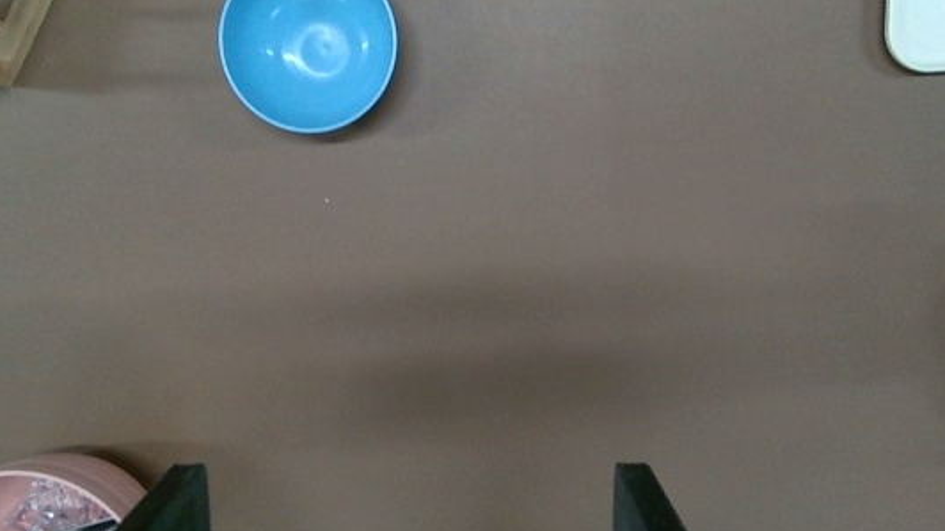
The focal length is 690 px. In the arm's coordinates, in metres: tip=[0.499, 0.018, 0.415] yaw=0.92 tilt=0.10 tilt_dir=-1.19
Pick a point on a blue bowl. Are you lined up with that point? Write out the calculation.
Blue bowl: at (306, 32)
Spot straight below the gripper: (471, 205)
Offset right in the image ≈ -0.129 m
Offset up in the image ≈ 0.141 m
Image right, in the arm's axes = (cos(yaw), sin(yaw)) = (cos(0.92), sin(0.92)) = (0.606, 0.796)
Image up, in the arm's axes = (-sin(yaw), cos(yaw)) = (-0.796, 0.606)
Move = offset right × image right + offset up × image up = -0.129 × (0.606, 0.796) + 0.141 × (-0.796, 0.606) = (-0.190, -0.017) m
Target = tip + move = (0.499, 0.018) + (-0.190, -0.017) = (0.309, 0.001) m
Length of the move = √((-0.190)² + (-0.017)²) = 0.191 m
Lined up (within 0.02 m)? 0.191 ≥ 0.02, so no
